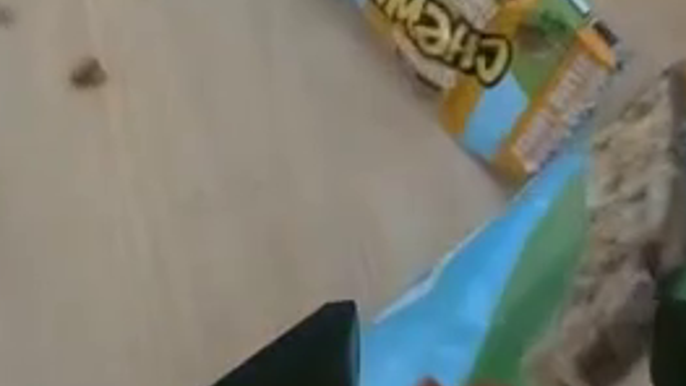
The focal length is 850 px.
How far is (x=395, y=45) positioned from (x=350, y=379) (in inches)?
3.30

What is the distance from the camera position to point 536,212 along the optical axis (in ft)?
0.46

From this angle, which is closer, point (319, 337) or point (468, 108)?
point (319, 337)

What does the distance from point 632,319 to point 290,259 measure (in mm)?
65

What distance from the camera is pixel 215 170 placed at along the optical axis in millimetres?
172

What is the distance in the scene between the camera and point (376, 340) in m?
0.14

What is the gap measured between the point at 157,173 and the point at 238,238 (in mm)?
22

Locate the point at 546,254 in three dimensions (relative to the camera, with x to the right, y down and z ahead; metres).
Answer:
(0.033, 0.010, 0.135)

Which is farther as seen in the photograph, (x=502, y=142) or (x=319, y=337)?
(x=502, y=142)

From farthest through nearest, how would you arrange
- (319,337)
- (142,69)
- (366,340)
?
(142,69), (366,340), (319,337)

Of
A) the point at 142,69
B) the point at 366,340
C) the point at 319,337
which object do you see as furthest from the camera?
the point at 142,69

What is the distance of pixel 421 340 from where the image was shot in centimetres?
13.6

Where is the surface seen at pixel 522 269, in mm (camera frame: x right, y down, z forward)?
(29, 12, 135)

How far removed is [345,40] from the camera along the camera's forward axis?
17.8 centimetres

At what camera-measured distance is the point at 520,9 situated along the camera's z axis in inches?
5.60

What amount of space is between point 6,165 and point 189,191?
0.04 metres

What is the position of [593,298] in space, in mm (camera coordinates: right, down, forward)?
(41, 17, 135)

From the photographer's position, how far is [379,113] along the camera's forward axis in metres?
0.17

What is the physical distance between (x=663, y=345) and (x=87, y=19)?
0.14m

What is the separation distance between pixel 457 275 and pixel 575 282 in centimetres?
1.9

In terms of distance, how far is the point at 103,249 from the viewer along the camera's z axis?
17.0cm

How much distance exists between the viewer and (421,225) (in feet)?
0.54

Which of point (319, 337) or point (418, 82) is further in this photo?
point (418, 82)
